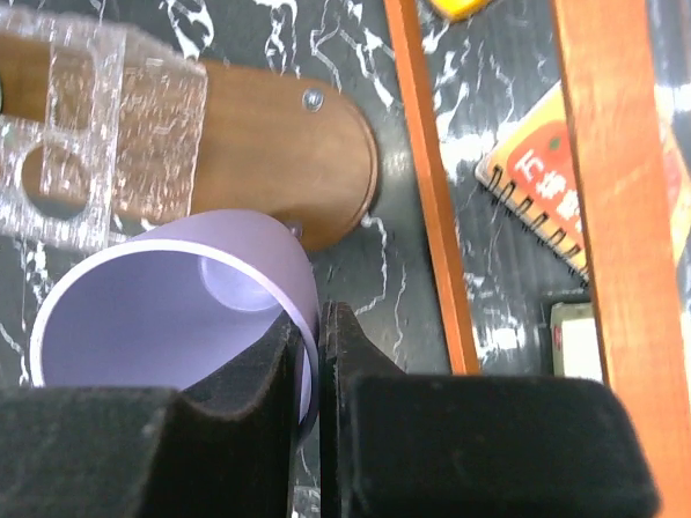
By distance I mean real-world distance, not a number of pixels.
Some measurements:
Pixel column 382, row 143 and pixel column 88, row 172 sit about 163 millimeters from each other.
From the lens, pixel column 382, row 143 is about 280 millimeters away.
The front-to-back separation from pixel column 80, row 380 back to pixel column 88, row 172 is 64 millimeters.
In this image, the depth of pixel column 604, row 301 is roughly 126 millimeters.
